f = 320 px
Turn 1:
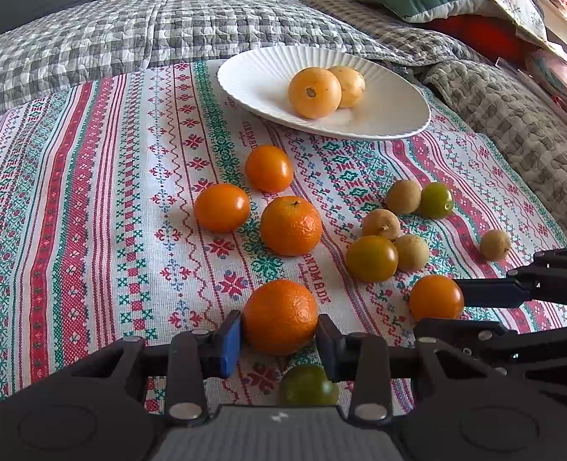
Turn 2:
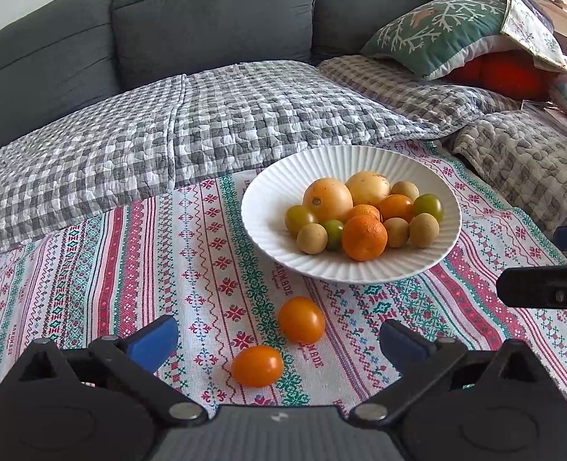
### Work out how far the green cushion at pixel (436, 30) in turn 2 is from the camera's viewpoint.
452 mm

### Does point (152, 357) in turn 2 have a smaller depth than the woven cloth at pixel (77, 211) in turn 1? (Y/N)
Y

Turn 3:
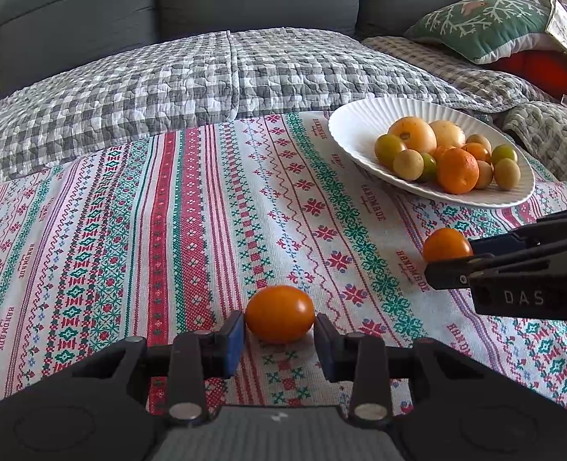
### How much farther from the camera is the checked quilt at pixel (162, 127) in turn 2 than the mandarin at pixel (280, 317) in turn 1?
280 mm

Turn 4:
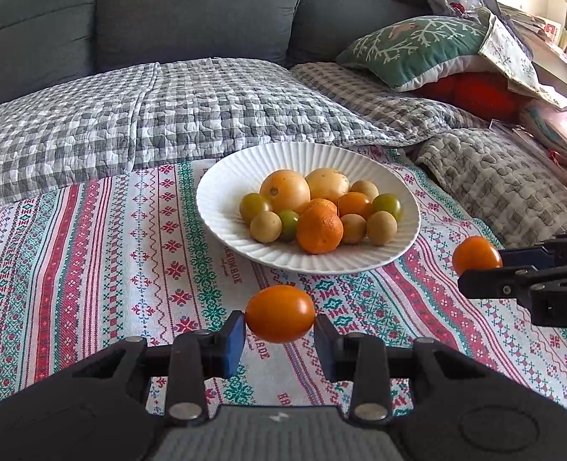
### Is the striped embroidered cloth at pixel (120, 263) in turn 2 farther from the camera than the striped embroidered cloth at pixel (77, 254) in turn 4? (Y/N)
Y

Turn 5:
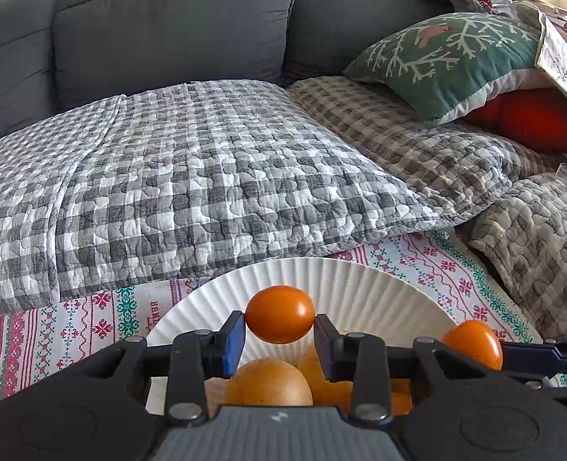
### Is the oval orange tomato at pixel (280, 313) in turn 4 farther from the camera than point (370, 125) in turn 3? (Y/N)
N

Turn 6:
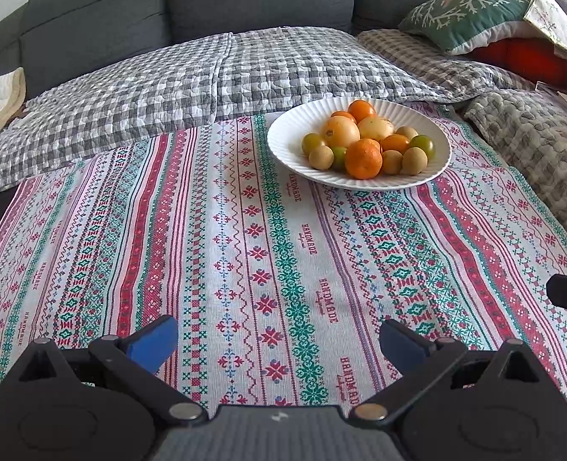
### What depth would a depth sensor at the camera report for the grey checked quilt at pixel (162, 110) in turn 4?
397 mm

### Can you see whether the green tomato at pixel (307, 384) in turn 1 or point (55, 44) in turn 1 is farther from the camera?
point (55, 44) in turn 1

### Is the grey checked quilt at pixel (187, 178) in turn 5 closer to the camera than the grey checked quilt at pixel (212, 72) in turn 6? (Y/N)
Y

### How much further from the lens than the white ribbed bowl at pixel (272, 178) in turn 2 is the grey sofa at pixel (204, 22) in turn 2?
354 mm

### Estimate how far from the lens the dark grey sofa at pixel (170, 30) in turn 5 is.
547 mm

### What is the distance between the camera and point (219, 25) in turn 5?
568 mm

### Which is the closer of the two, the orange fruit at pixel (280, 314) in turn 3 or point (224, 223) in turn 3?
the orange fruit at pixel (280, 314) in turn 3

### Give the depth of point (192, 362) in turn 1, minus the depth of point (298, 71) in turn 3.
-304 mm

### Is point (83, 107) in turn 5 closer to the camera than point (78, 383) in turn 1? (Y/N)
N

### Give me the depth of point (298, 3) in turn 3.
688 mm

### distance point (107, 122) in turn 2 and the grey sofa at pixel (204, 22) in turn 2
430 mm

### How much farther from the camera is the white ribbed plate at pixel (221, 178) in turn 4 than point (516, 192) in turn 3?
100 mm

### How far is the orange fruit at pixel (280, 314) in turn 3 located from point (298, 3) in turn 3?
853 mm

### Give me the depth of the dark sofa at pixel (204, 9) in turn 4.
674 mm

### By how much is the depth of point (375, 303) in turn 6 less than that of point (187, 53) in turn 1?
117 mm

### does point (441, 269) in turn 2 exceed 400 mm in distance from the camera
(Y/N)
N

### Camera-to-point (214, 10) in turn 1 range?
381 mm

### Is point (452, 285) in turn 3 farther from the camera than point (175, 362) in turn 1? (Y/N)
Y

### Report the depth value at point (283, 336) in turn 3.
144 mm

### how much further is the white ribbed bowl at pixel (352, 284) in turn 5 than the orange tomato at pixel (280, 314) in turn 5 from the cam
70 mm

